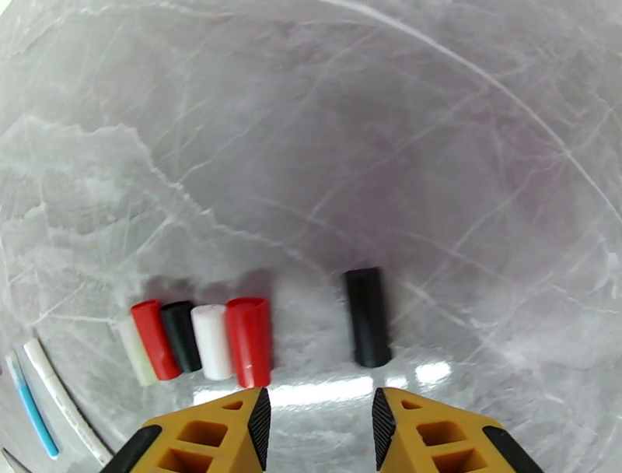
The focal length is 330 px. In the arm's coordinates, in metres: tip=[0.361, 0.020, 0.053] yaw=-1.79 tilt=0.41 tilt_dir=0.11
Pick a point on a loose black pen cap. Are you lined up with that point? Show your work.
Loose black pen cap: pixel (367, 315)
Going straight down, the gripper lands at: (339, 343)
Offset right in the picture ≈ 0.012 m
Offset up in the picture ≈ 0.017 m
Picture right, in the arm's axes = (cos(yaw), sin(yaw)) = (cos(-1.79), sin(-1.79)) = (-0.217, -0.976)
Picture up, in the arm's axes = (-sin(yaw), cos(yaw)) = (0.976, -0.217)
Move = offset right · picture right + offset up · picture up = 0.012 · (-0.217, -0.976) + 0.017 · (0.976, -0.217) = (0.014, -0.015) m
New position = tip + move = (0.361, 0.020) + (0.014, -0.015) = (0.375, 0.005) m
Distance to move = √(0.014² + (-0.015)²) = 0.021 m
Lined up (within 0.02 m)? 0.021 ≥ 0.02, so no
